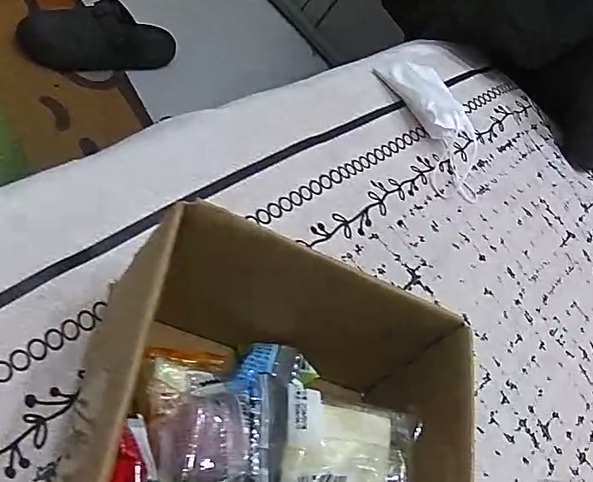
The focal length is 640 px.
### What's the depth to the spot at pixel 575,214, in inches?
Approximately 24.4 in.

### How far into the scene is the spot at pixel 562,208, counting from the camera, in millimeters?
It's roughly 594 mm from the lens.

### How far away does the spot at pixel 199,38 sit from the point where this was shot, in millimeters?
The depth is 1228 mm.

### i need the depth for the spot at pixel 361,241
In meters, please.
Estimated at 0.444 m.

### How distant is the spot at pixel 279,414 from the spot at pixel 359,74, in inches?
That's roughly 14.0 in.

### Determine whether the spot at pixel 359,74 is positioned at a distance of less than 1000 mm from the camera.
Yes.

